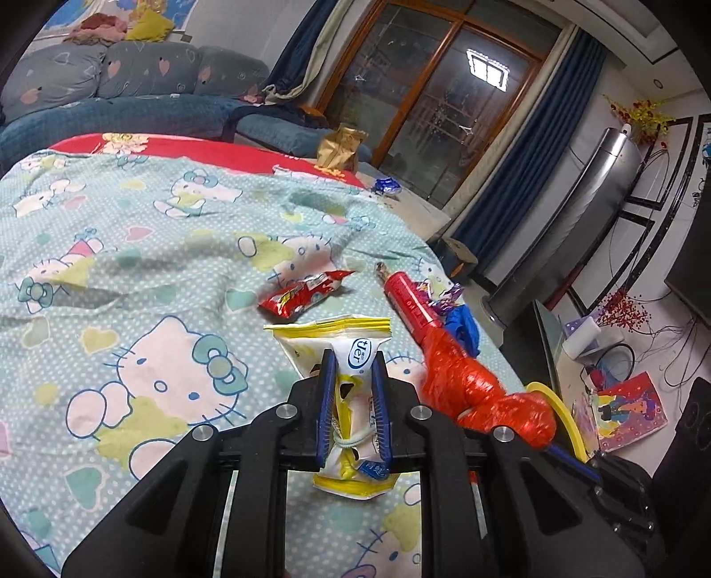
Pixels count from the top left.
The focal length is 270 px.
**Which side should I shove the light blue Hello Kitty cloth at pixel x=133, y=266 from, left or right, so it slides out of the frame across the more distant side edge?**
left

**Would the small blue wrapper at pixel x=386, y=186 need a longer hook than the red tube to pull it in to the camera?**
yes

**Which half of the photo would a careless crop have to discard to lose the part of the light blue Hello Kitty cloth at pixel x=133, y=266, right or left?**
left

